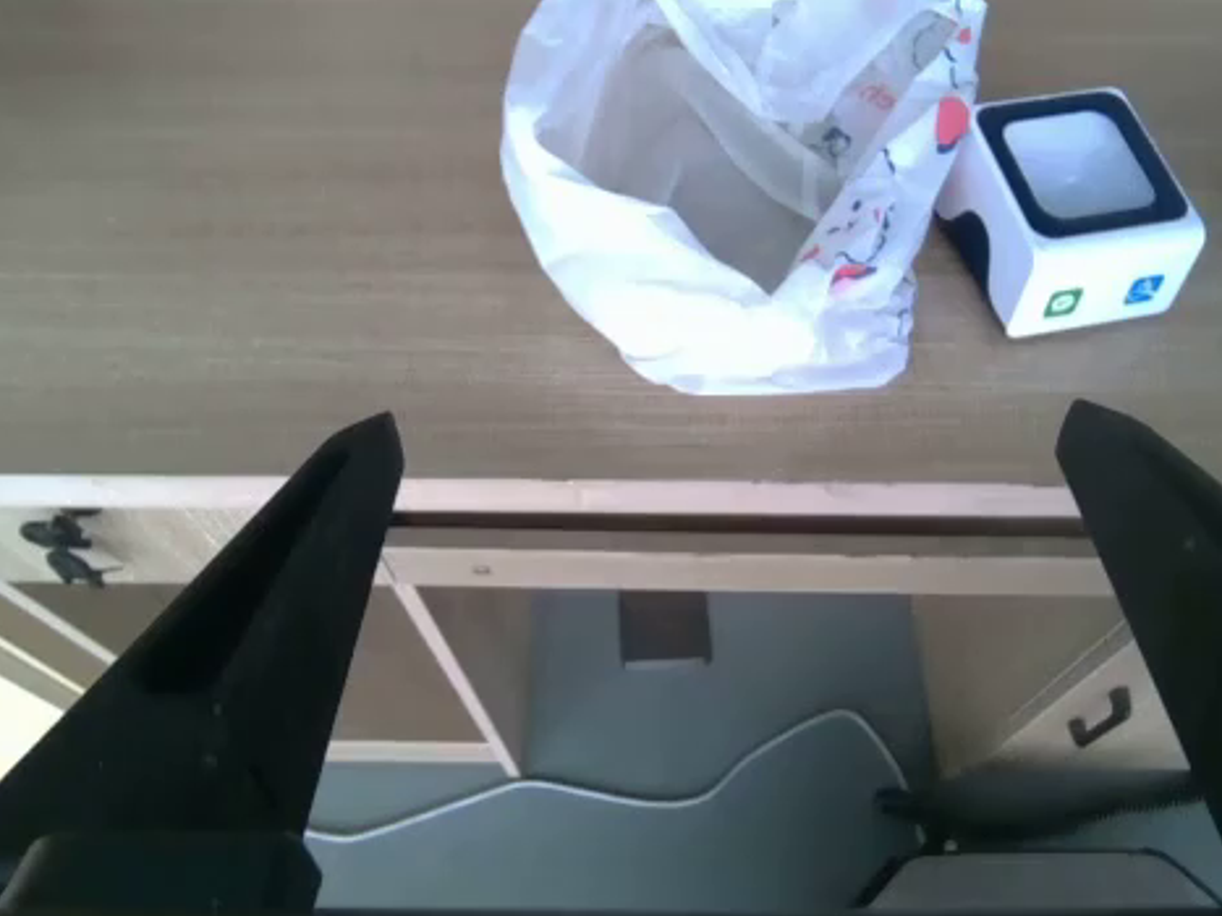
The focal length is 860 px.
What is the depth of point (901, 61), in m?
0.477
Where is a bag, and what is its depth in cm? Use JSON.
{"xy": [741, 116], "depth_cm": 52.7}
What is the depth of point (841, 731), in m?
1.053
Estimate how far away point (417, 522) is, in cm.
48.8
